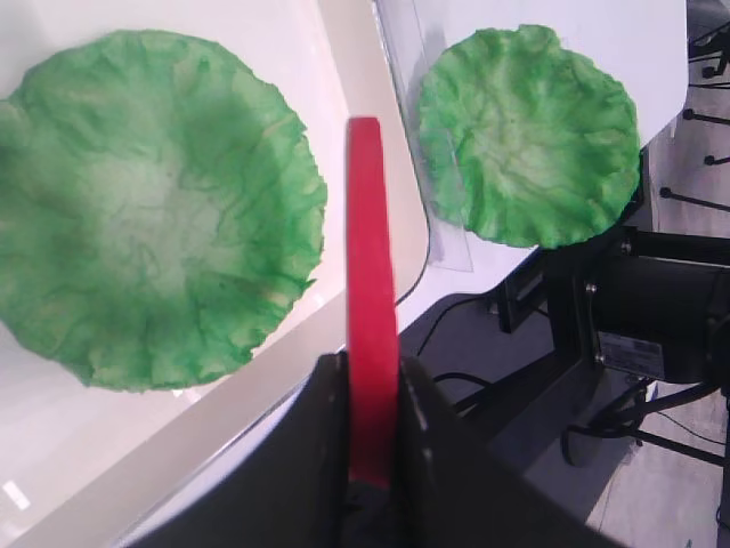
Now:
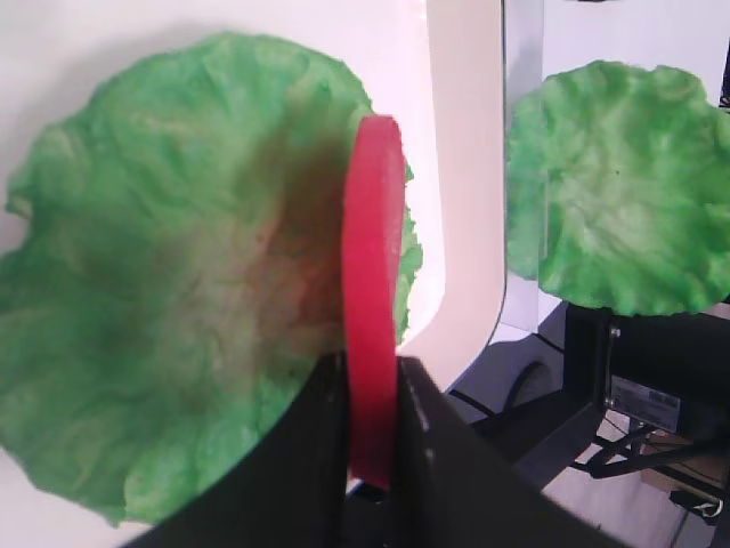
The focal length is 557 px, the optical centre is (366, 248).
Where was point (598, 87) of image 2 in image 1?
[483, 52]
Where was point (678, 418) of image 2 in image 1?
[663, 364]
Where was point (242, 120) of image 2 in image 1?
[142, 91]
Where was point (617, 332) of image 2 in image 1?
[592, 288]
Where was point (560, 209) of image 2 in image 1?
[479, 162]
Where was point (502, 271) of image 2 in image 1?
[422, 214]
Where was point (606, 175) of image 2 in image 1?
[505, 125]
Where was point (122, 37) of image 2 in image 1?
[57, 46]
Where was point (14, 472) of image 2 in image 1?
[14, 355]
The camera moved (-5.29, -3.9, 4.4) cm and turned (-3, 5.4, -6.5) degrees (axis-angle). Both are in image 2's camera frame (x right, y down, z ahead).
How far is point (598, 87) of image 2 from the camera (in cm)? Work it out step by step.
Match in image 1: (483, 52)
Lens distortion: small
Corrected for the turn = (483, 52) rotated by (3, -5.4, 6.5) degrees = (454, 34)
Disparity in x = 454 - 598 = -144 px
Pixels from centre = 454 - 366 = 88 px
Depth = (focal length * move right - pixels from centre * move ahead) / disparity = (557 * (-5.29) - 88 * 4.4) / (-144) = (-2946.53 - 387.2) / (-144) = -3333.73 / (-144) = 23.2 cm
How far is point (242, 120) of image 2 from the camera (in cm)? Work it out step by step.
Match in image 1: (142, 91)
Lens distortion: small
Corrected for the turn = (142, 91) rotated by (3, -5.4, 6.5) degrees = (96, 22)
Disparity in x = 96 - 242 = -146 px
Pixels from centre = 96 - 366 = -270 px
Depth = (focal length * move right - pixels from centre * move ahead) / disparity = (557 * (-5.29) - (-270) * 4.4) / (-146) = (-2946.53 - (-1188)) / (-146) = -1758.53 / (-146) = 12.0 cm
